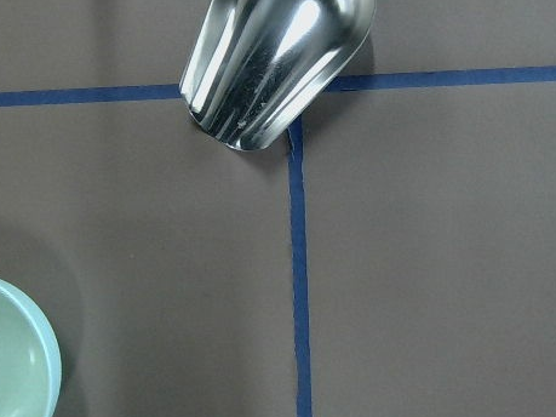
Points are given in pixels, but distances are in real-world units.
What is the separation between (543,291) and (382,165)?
0.130 m

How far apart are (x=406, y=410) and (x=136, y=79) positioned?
0.283 meters

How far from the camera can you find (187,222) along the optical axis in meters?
0.377

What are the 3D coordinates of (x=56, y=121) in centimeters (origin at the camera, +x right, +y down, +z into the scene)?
(-15.3, -6.0, 38.2)

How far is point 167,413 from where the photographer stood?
1.241 feet

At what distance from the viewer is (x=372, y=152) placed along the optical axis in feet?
1.213

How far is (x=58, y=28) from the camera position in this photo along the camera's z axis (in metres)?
0.382

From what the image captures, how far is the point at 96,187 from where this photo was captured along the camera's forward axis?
381mm

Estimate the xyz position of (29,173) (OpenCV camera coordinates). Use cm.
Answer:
(-17.1, -2.4, 38.3)

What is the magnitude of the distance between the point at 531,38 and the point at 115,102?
280mm

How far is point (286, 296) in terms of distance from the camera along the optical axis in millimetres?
374

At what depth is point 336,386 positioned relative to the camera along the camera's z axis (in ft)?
1.220

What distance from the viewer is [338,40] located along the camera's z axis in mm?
349

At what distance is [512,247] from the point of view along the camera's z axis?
365 millimetres

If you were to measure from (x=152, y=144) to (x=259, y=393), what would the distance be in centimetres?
18.0

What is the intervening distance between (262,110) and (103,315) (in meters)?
0.174

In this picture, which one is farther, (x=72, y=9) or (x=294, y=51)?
(x=72, y=9)

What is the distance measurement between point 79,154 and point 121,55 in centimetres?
7.4

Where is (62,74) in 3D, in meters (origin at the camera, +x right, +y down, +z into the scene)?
(-0.149, -0.092, 0.382)

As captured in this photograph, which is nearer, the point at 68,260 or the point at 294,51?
the point at 294,51
